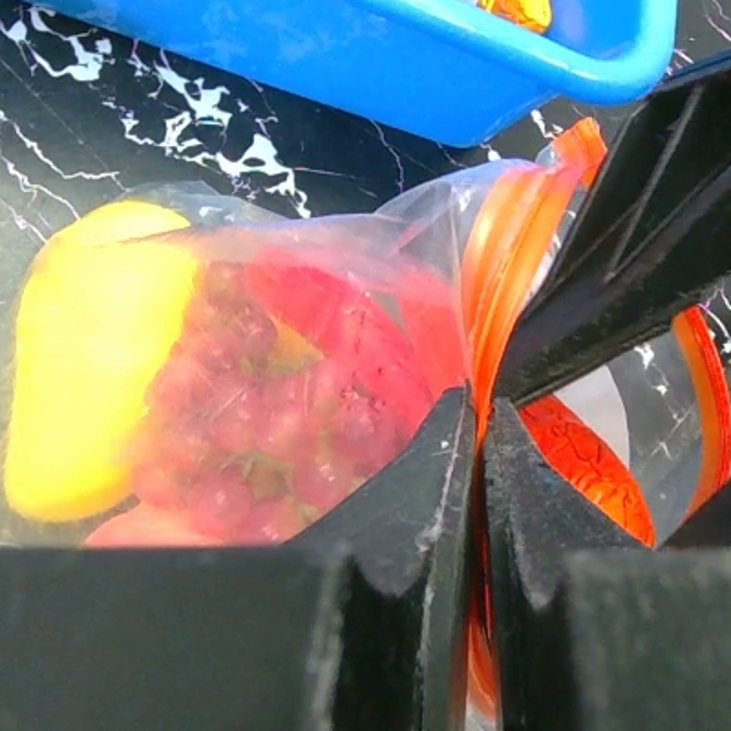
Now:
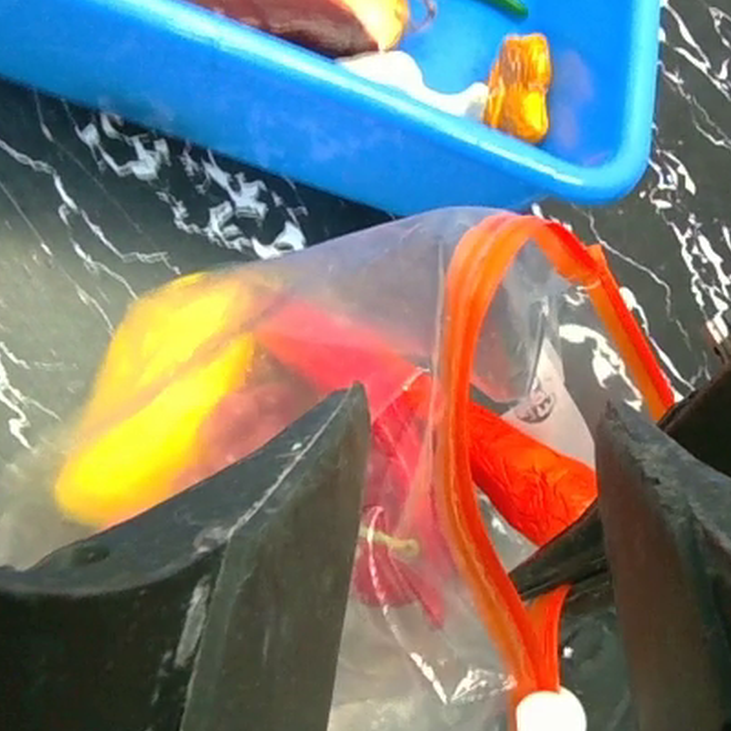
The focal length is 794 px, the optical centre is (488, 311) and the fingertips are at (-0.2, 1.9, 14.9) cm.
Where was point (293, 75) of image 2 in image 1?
out of view
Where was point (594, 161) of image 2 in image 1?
[611, 54]
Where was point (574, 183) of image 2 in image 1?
[590, 79]
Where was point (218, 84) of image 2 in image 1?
out of view
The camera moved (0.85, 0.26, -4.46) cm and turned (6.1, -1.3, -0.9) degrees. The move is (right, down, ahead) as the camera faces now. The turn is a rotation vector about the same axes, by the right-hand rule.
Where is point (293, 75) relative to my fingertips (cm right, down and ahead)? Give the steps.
Same point in image 1: out of view, so can't triangulate
Depth by eye ≈ 31.0 cm
Right of the camera = (x - centre x) * depth / focal length = (293 - 488) * 31.0 / 794 = -7.6 cm
Down from the camera = (y - centre y) * depth / focal length = (75 - 311) * 31.0 / 794 = -9.2 cm
From the fingertips = (right, down, depth) - fingertips = (-7.6, -9.2, 31.0) - (-0.2, 1.9, 14.9) = (-7.4, -11.1, 16.1) cm
Between the fingers? no
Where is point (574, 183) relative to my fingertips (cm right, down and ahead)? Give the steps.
Same point in image 1: (590, 79)
Lens distortion: small
Corrected for the turn = (590, 79) rotated by (-6.1, 1.3, 0.9) degrees = (609, 169)
Disparity in x = 609 - 574 = 35 px
Pixels from centre = 609 - 488 = 121 px
Depth = (focal length * move right - pixels from centre * move ahead) / disparity = (794 * 0.85 - 121 * (-4.46)) / 35 = (674.9 - (-539.66)) / 35 = 1214.56 / 35 = 34.7 cm
Right of the camera = (x - centre x) * depth / focal length = (574 - 488) * 34.7 / 794 = 3.8 cm
Down from the camera = (y - centre y) * depth / focal length = (183 - 311) * 34.7 / 794 = -5.6 cm
From the fingertips = (right, down, depth) - fingertips = (3.8, -5.6, 34.7) - (-0.2, 1.9, 14.9) = (4.0, -7.5, 19.8) cm
Between the fingers? no
